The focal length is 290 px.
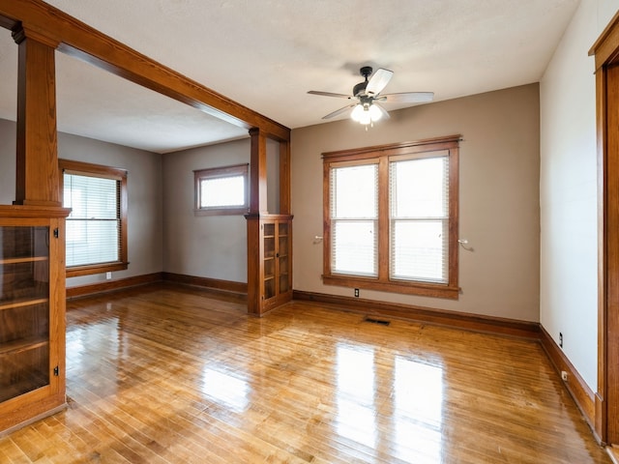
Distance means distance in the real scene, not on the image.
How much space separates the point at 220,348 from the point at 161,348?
0.62 meters

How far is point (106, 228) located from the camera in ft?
18.5

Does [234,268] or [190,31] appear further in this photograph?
[234,268]

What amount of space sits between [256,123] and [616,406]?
4.32m

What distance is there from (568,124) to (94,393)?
4.30 metres

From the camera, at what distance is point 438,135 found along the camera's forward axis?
3746 millimetres

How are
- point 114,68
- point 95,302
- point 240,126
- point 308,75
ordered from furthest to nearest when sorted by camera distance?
point 95,302, point 240,126, point 308,75, point 114,68

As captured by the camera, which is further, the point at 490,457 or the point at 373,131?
the point at 373,131

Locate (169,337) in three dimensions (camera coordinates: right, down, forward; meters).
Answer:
(-1.61, 1.22, 3.38)

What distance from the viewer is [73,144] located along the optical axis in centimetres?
508

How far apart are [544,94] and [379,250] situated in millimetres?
2500

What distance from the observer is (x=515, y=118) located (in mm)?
3346

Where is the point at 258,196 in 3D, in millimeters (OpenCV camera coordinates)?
(-729, -507, 4223)

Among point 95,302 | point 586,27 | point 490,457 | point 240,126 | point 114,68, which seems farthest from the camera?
point 95,302

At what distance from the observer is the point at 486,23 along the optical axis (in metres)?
2.29

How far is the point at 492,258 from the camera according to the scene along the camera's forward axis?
3500mm

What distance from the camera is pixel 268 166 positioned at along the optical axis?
5.09 meters

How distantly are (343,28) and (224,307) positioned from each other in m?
3.94

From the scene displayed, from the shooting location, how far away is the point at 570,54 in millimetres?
2293

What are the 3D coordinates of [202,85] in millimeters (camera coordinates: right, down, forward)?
(-1186, -1626, 3262)

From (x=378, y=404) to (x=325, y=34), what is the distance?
9.53 feet

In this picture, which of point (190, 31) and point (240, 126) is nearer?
point (190, 31)

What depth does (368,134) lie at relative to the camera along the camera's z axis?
422 cm
